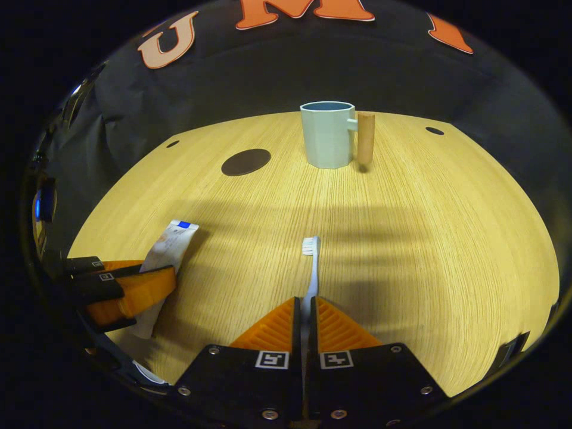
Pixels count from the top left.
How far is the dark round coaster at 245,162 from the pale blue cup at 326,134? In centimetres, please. A straight line from the dark round coaster at 245,162 to the pale blue cup at 326,134 would be 16.8cm long.
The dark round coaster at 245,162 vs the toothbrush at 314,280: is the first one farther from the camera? Yes
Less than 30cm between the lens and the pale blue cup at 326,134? Yes
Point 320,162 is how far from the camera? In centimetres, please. The estimated depth of point 320,162 from the camera is 27.9cm.
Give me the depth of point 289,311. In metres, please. The range from the camera to point 289,311 is 0.118m.
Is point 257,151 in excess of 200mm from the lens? Yes
